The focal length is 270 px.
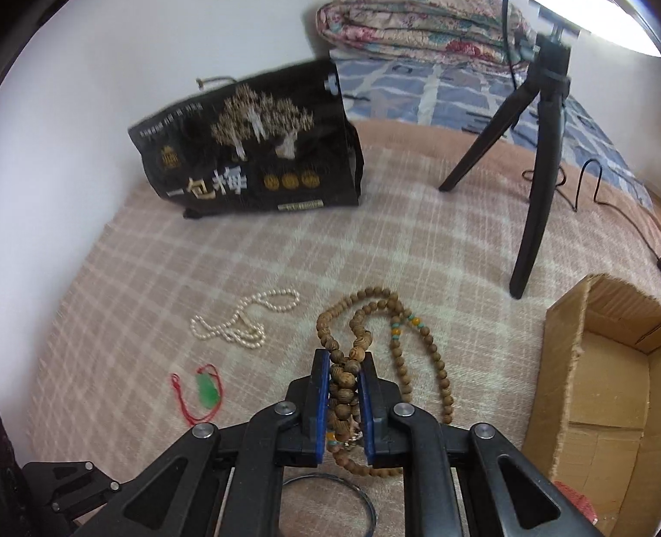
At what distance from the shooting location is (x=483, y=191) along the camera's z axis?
9.88 inches

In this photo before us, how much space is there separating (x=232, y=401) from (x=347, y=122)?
0.773 feet

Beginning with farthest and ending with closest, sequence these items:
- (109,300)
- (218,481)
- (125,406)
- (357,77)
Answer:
1. (357,77)
2. (109,300)
3. (125,406)
4. (218,481)

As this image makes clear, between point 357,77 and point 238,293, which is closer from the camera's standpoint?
point 238,293

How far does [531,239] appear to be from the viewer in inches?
6.29

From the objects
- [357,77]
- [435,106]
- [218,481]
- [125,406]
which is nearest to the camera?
[218,481]

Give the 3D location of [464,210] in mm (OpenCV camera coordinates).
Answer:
(133, -60, 238)

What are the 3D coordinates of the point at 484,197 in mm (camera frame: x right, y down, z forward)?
(164, -79, 245)

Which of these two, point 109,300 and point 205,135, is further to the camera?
point 109,300

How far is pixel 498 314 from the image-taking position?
0.571 feet

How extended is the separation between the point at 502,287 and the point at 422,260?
0.07m

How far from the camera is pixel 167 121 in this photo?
0.20 metres

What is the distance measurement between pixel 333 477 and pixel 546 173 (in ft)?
0.82

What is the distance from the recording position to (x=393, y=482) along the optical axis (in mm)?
123

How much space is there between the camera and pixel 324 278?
21.9 centimetres

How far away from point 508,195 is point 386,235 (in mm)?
159

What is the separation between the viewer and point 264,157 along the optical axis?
223mm

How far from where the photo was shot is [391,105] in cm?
42.2

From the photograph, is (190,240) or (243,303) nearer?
(243,303)

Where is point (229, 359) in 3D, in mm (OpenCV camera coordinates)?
(-81, 71, 192)

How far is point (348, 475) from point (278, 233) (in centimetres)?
21.7

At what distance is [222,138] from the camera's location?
0.695ft

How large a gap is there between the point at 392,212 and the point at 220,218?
0.19m
